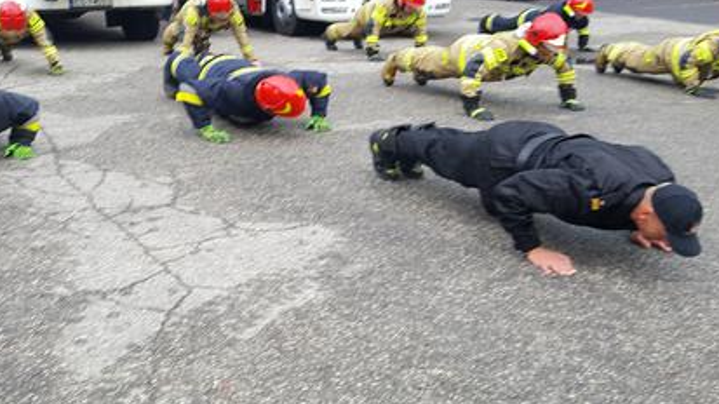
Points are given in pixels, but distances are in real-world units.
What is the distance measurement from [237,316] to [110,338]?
569mm

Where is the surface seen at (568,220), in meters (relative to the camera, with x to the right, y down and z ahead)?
(1.03, 0.09, 4.67)

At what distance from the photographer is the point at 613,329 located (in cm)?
414

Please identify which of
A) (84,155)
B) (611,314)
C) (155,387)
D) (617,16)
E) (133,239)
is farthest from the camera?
(617,16)

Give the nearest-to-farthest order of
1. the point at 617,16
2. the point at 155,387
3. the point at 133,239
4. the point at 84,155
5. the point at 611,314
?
the point at 155,387 → the point at 611,314 → the point at 133,239 → the point at 84,155 → the point at 617,16

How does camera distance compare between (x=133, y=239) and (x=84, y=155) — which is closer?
(x=133, y=239)

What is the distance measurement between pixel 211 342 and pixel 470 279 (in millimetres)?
1395

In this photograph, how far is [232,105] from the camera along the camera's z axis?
7.16 m

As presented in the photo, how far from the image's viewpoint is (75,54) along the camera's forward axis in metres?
12.3

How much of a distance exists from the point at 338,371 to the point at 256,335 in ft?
1.57

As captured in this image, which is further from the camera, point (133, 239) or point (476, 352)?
point (133, 239)

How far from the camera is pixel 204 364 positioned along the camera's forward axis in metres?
3.73

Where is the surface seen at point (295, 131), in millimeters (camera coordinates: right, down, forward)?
(-533, -581, 7723)

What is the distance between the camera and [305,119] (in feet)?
26.9

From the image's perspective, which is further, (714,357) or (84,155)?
(84,155)

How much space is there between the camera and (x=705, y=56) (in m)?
9.60

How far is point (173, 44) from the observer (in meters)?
11.8

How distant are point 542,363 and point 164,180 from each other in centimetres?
334

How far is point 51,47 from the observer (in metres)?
10.3

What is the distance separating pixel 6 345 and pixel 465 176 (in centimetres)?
272

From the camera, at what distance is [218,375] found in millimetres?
3652

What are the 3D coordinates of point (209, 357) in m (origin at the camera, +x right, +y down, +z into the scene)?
(-0.61, 0.63, 3.79)

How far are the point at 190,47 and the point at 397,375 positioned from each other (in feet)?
22.4
